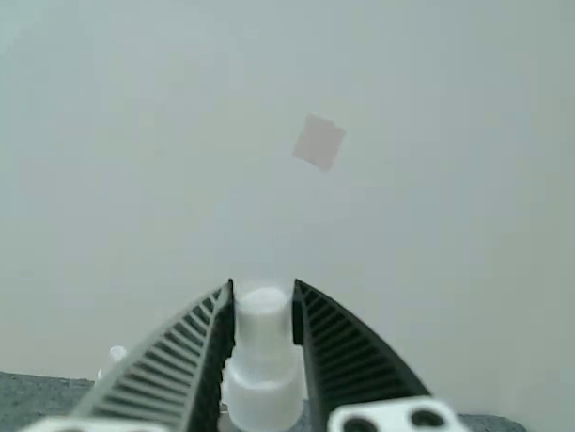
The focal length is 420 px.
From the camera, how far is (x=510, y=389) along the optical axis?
0.805 metres

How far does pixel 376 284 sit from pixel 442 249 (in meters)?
0.123

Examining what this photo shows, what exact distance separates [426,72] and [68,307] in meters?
0.544

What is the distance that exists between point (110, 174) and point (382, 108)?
14.00 inches

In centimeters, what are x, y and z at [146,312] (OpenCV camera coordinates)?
(-17.8, 12.1, 53.5)

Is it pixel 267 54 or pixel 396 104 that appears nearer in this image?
pixel 267 54

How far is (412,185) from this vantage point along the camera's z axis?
0.619 meters

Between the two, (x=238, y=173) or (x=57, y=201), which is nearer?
(x=57, y=201)

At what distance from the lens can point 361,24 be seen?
1.751 feet

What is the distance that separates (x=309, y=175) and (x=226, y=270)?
0.547 feet

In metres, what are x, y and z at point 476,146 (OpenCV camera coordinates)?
(0.282, -0.104, 0.634)

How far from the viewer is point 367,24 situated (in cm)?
53.6

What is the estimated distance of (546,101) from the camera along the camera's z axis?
65.1 centimetres

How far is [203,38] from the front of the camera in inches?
18.91

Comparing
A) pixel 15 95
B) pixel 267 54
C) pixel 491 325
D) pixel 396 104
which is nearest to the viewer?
pixel 15 95

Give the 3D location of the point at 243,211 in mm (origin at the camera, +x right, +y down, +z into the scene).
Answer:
(-56, -6, 546)

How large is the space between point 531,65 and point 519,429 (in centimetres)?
63.4

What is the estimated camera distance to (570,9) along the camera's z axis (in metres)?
0.618

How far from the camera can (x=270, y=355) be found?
0.470 feet

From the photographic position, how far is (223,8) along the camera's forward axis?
1.571 ft

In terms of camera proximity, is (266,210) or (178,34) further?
(266,210)

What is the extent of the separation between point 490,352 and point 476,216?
268mm

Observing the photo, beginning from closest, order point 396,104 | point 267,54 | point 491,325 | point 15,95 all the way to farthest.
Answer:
point 15,95 → point 267,54 → point 396,104 → point 491,325
